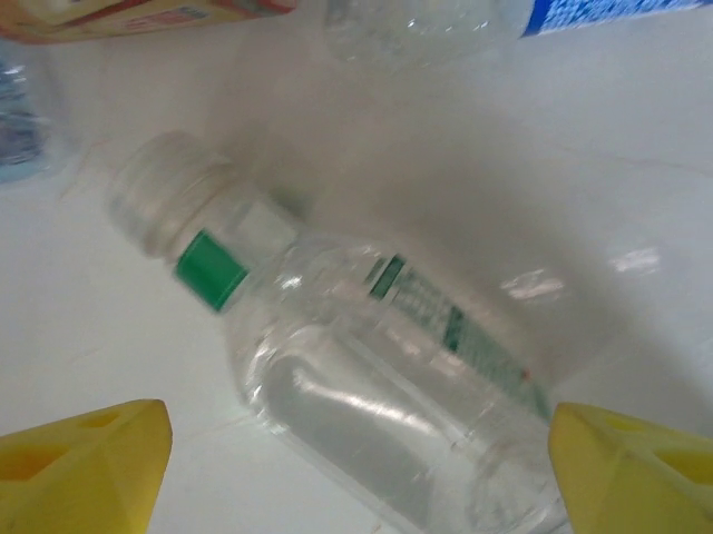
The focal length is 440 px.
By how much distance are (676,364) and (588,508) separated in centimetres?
9.8

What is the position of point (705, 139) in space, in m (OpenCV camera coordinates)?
(0.102, -0.037, 0.126)

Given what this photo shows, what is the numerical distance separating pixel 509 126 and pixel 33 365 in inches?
10.27

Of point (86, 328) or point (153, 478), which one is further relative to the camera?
point (86, 328)

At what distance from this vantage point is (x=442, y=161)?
0.15m

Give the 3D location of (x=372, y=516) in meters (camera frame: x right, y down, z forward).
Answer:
(0.009, 0.122, 0.211)

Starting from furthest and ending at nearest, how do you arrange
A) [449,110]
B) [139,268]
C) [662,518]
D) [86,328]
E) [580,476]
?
[86,328] > [139,268] > [449,110] > [580,476] > [662,518]

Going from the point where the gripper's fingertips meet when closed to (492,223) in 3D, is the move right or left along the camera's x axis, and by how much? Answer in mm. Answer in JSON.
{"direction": "right", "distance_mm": 46}

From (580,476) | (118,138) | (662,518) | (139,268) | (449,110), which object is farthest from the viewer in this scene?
(139,268)

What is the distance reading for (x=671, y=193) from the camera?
133 mm

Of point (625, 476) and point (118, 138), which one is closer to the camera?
point (625, 476)

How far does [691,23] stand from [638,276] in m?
0.07

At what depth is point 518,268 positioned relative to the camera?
0.499ft

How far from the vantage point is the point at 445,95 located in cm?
13.8

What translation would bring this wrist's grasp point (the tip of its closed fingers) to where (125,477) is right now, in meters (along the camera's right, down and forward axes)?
(-0.042, 0.004, -0.016)

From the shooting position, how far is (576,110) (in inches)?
5.15

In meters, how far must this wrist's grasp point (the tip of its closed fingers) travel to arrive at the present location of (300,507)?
0.16

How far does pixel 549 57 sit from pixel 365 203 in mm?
72

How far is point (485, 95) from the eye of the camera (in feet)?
0.45

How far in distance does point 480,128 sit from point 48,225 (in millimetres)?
190

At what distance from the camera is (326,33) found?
14.0cm

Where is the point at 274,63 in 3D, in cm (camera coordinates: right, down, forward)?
(-2.7, -6.9, 14.8)

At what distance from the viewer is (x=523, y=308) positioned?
15.7cm

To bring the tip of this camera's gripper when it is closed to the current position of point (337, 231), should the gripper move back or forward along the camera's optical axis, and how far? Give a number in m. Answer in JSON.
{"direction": "forward", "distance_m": 0.070}

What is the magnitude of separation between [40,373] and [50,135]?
13.3 centimetres

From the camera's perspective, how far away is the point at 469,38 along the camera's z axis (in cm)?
12.9

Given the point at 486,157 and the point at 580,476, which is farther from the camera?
the point at 486,157
